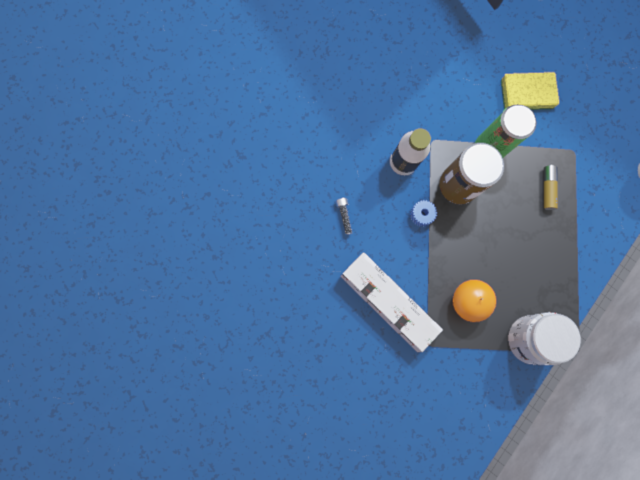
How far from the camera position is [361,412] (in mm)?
1004

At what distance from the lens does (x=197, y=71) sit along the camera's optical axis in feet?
3.525

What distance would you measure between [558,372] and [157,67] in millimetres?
1429

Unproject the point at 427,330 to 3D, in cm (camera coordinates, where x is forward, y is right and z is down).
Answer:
(99.7, 16.2, 13.6)

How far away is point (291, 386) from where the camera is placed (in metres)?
1.002

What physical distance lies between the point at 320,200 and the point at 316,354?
0.794ft

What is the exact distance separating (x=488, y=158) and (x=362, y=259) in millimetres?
238

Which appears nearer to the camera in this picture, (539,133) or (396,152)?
(396,152)

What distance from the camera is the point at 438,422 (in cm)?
101.1

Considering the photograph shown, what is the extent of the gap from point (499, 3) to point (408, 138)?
10.70 inches

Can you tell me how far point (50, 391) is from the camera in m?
0.973

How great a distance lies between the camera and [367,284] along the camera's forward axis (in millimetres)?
1001

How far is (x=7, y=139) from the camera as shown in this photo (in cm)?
103.0

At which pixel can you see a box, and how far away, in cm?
(391,303), 99.9 cm

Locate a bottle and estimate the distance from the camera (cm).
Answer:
(410,151), 97.9 cm

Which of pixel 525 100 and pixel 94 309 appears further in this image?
pixel 525 100

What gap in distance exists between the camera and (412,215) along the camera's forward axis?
1.044 meters

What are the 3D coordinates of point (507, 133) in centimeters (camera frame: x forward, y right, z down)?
(95.8, 27.2, -15.4)
